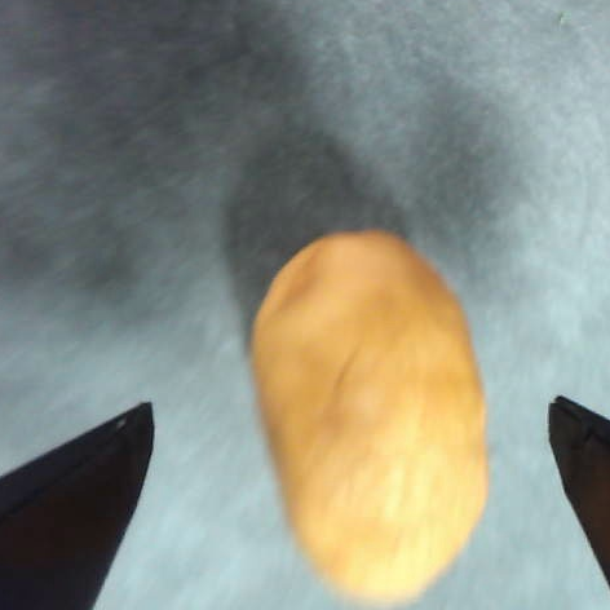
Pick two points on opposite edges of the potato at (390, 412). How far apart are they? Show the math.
True size: about 5.2 cm
Edges: (267, 439), (482, 393)
Size in pixels = sqrt((482 - 267)^2 + (439 - 393)^2) = 220 px
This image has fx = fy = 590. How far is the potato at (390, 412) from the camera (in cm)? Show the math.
Distance = focal length * true size / size in pixels = 590 * 5.2 / 220 = 13.9 cm
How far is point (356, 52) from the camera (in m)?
0.175
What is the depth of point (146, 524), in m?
0.178
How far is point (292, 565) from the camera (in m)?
0.187
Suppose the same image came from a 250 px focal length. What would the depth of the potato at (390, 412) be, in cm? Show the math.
Distance = focal length * true size / size in pixels = 250 * 5.2 / 220 = 5.9 cm
